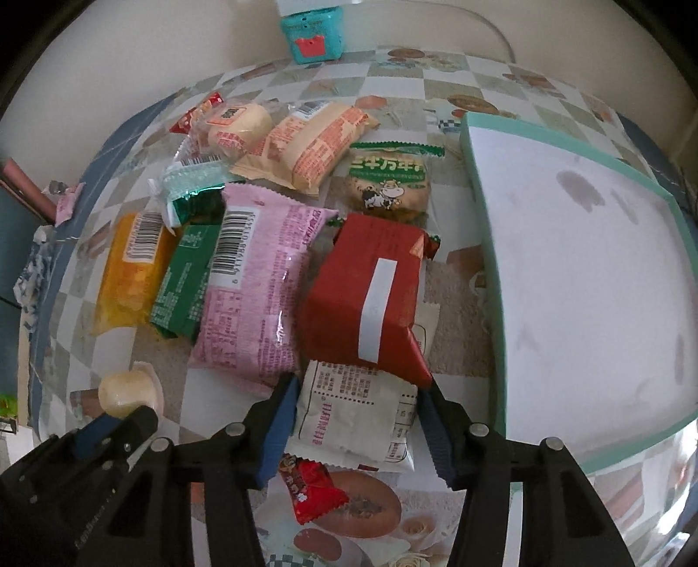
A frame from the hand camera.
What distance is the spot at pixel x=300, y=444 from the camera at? It's about 4.2 inches away.
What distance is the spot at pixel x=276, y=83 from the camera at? It's about 9.8 inches away.
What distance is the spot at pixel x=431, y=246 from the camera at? It's about 5.1 inches away.
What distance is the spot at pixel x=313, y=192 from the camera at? It's about 5.9 inches away.
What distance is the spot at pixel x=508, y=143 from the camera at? It's about 6.2 inches away.
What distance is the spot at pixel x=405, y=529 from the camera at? It's about 4.0 inches away.
